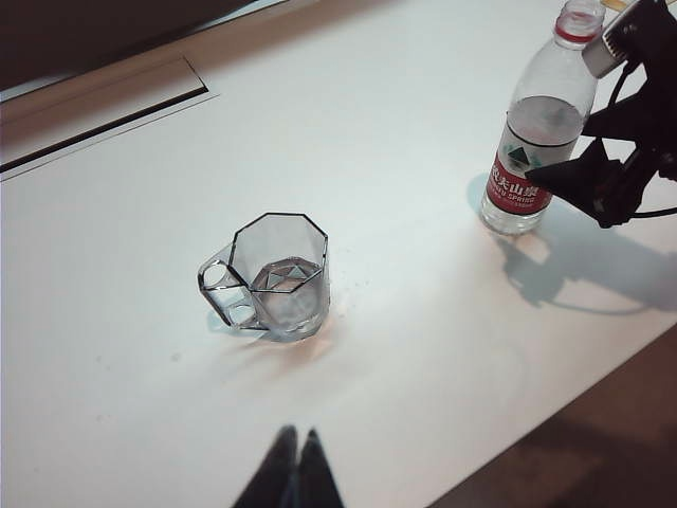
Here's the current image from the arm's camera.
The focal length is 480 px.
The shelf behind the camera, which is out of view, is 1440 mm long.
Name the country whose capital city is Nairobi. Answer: Nairobi is the capital city of Kenya.
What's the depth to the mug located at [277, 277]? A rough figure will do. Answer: ~47 cm.
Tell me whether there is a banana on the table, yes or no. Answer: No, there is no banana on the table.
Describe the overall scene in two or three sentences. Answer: A clear, angular glass cup with a handle sits on a white tabletop. To the upper right, a black robotic gripper is at a clear plastic bottle with a red and white label. The dark tips of another gripper show at the bottom edge of the photo.
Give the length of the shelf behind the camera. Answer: The shelf behind the camera is 1440 mm long.
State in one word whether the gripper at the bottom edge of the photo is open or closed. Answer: Closed
